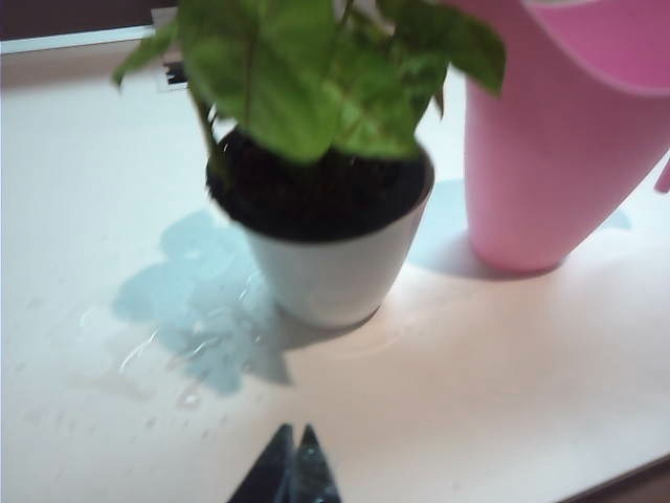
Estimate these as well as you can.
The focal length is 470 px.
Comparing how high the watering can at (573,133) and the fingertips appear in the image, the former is higher.
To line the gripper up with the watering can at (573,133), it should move 14 cm to the right and 1 cm up.
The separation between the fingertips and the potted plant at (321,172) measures 21 cm.
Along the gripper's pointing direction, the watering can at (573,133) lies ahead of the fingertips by 21 cm.
